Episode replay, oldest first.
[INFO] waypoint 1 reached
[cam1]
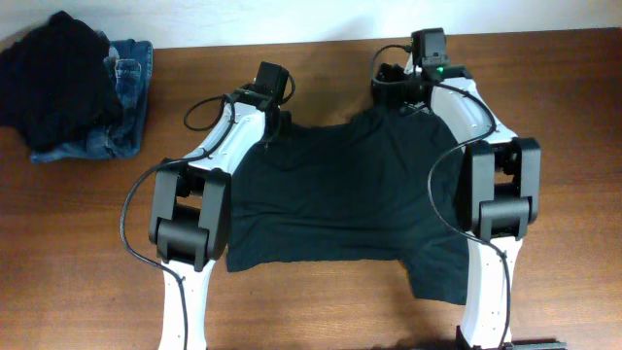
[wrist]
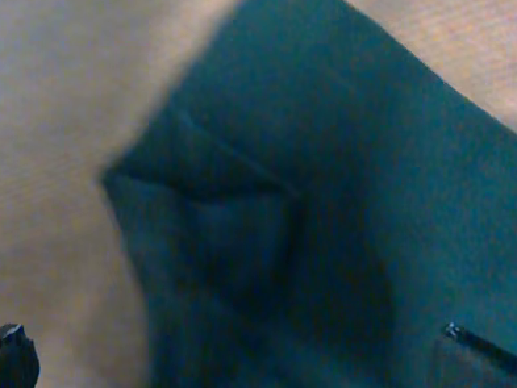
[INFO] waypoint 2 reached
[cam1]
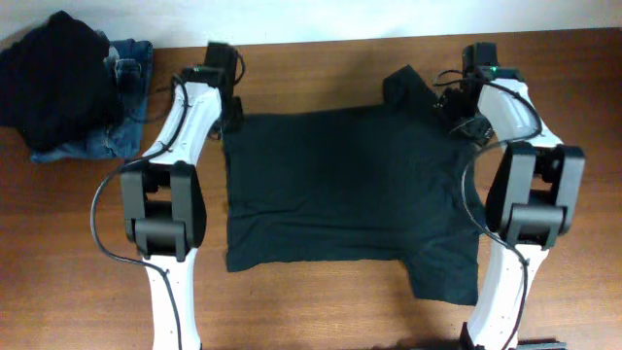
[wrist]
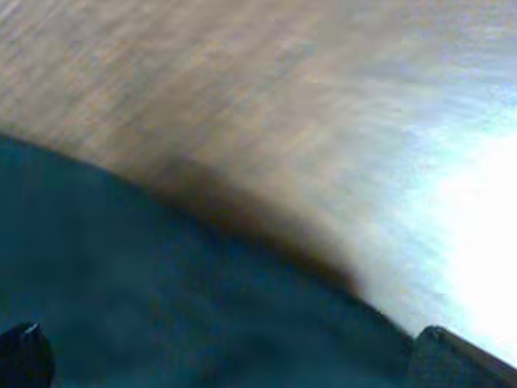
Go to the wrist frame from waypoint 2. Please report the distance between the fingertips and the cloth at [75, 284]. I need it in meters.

0.047 metres

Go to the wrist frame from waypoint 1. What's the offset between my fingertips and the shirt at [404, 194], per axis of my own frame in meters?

Right by 0.048 metres, up by 0.022 metres and forward by 0.035 metres

